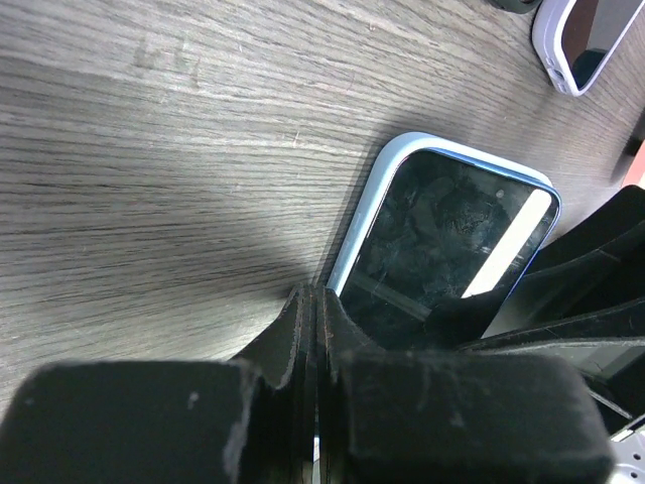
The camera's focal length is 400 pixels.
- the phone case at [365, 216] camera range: 5 in
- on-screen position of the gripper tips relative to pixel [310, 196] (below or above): below
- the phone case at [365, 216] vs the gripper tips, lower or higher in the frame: higher
